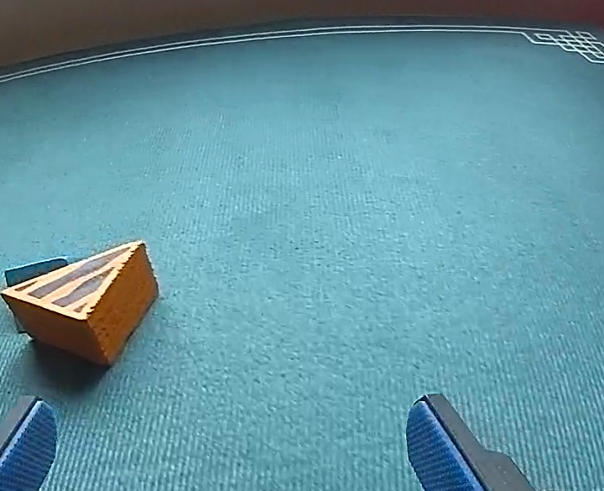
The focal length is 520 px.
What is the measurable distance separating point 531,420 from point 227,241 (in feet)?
0.48

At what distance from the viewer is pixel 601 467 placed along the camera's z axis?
0.14 m

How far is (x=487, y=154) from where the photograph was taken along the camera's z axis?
0.27m

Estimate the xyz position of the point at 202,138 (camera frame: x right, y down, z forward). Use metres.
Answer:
(-0.057, -0.062, 0.294)

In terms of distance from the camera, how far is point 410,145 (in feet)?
0.91

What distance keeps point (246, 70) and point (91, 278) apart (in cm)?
23.7

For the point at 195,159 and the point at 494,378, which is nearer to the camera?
the point at 494,378

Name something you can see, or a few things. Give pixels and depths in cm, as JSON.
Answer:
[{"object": "orange wedge block", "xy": [81, 309], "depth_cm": 16.2}]

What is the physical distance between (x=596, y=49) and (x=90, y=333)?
458 millimetres

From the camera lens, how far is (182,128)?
0.30 metres

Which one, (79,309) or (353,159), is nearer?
(79,309)

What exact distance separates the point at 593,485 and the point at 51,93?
1.386 ft

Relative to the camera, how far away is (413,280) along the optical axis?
0.676 ft

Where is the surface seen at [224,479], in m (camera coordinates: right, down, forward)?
(-0.023, 0.072, 0.147)

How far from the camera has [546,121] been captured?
0.970 feet

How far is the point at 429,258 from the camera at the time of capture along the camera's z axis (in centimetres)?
21.5

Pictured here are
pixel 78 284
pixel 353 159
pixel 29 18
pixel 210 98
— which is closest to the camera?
pixel 78 284

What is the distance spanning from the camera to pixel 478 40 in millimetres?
395
